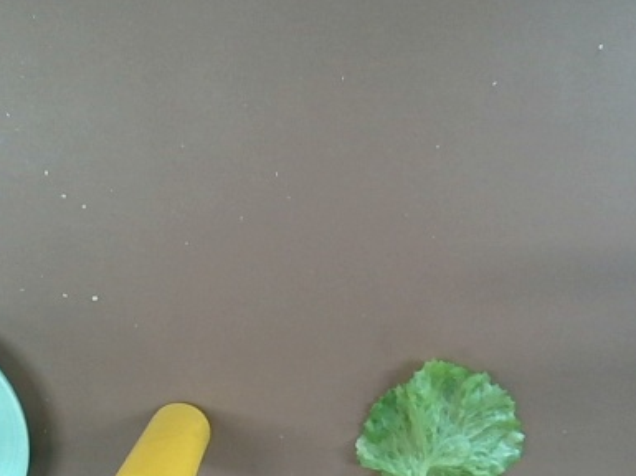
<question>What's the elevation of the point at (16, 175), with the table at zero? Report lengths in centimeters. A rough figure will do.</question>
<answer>0 cm.</answer>
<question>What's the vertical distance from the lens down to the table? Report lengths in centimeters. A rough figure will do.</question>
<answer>46 cm.</answer>
